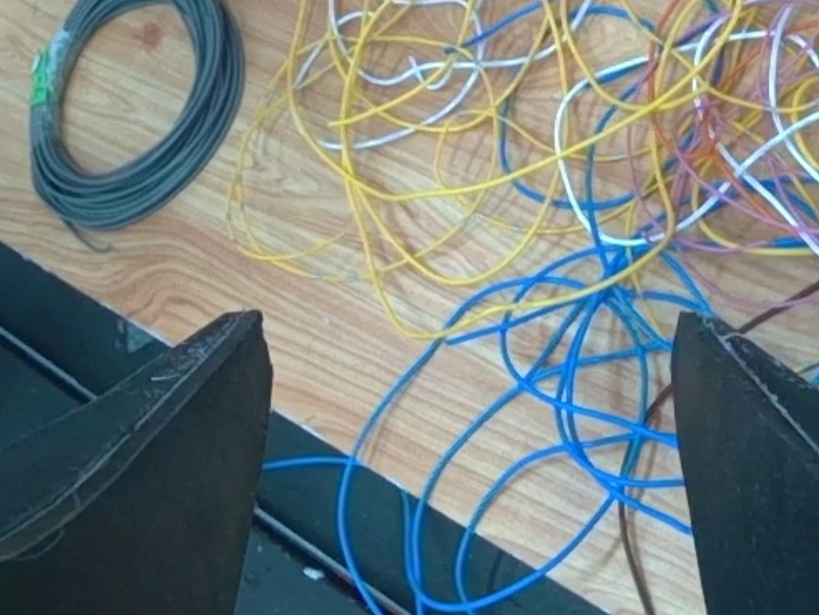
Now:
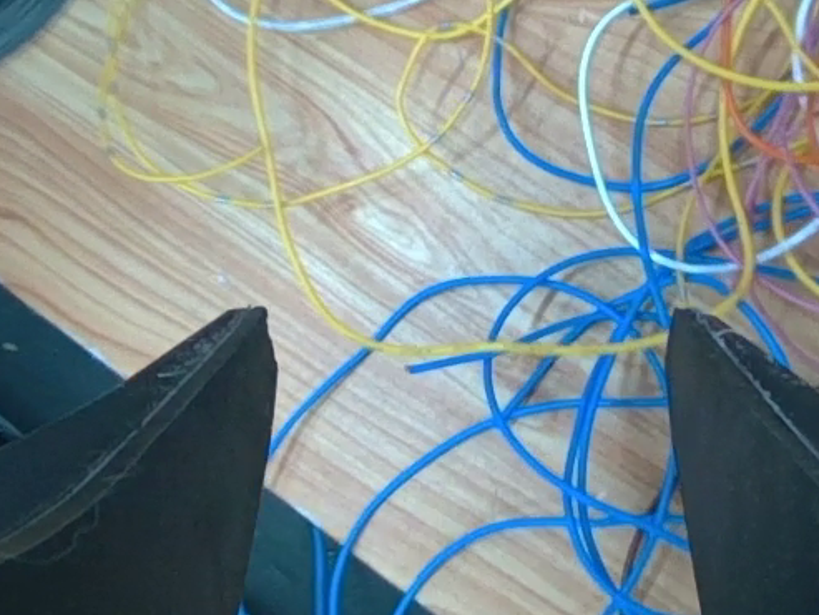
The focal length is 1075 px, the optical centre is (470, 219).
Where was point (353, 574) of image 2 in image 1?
[428, 521]
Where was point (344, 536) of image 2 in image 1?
[421, 492]
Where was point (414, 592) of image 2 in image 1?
[473, 527]
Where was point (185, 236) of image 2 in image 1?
[300, 295]
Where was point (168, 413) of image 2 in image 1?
on the gripper
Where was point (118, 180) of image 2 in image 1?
[254, 264]
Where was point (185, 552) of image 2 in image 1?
on the gripper
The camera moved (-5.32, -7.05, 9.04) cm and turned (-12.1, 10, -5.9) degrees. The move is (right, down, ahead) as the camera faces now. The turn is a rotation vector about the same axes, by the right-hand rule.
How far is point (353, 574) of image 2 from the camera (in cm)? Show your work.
Match in image 1: (428, 521)
Lens distortion: small
Without the rotation = (428, 521) rotated by (12.1, -10, 5.9) degrees = (222, 275)
Parallax in y = 275 - 574 = -299 px
Pixels from centre = 275 - 219 = 56 px
Depth = (focal length · move down - pixels from centre · move ahead) / parallax = (1075 · (-7.05) - 56 · 9.04) / (-299) = (-7578.75 - 506.24) / (-299) = -8084.99 / (-299) = 27.0 cm
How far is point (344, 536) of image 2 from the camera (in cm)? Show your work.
Match in image 1: (421, 492)
Lens distortion: small
Without the rotation = (421, 492) rotated by (12.1, -10, 5.9) degrees = (217, 247)
Parallax in y = 247 - 536 = -289 px
Pixels from centre = 247 - 219 = 28 px
Depth = (focal length · move down - pixels from centre · move ahead) / parallax = (1075 · (-7.05) - 28 · 9.04) / (-289) = (-7578.75 - 253.12) / (-289) = -7831.87 / (-289) = 27.1 cm
